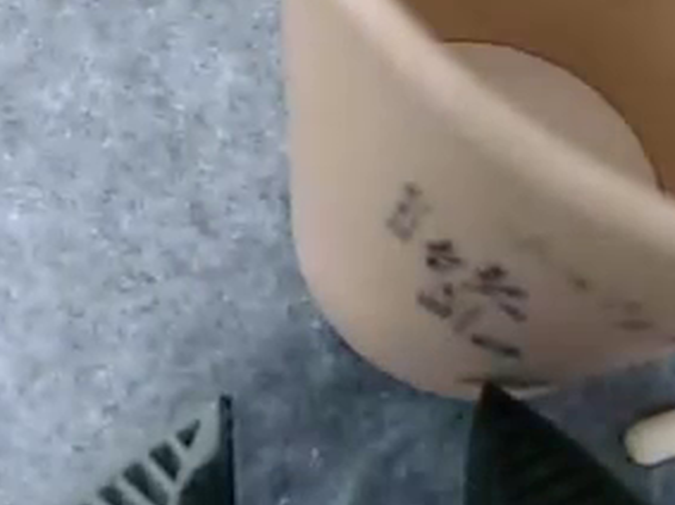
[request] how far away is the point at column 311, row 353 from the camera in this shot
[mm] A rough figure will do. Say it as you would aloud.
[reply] One hundred forty millimetres.
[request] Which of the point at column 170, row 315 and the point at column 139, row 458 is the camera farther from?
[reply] The point at column 170, row 315.
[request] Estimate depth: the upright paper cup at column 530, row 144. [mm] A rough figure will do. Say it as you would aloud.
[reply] Fifty-two millimetres.
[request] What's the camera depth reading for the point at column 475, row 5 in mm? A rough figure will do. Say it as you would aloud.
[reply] One hundred thirty-nine millimetres.
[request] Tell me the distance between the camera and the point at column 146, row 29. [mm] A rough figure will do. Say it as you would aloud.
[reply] One hundred forty-nine millimetres.
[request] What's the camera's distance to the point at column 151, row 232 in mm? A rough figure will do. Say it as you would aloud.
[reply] One hundred forty-three millimetres.
